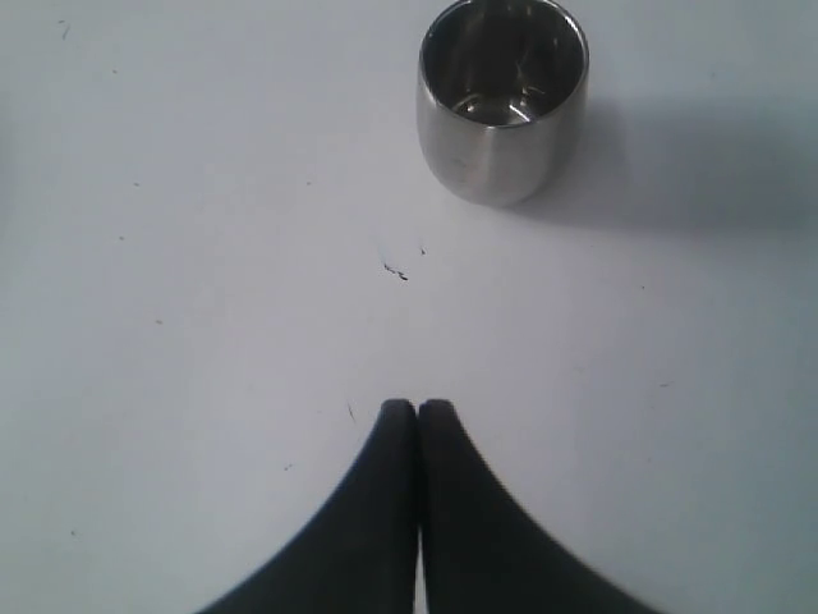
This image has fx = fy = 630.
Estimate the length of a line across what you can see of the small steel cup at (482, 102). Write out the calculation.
True span ≈ 6.8 cm
Edge pixels: (417, 102), (584, 102)
Span in the image = 584 − 417 = 167 px
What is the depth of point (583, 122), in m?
0.33
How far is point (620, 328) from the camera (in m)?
0.29
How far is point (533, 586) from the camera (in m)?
0.06
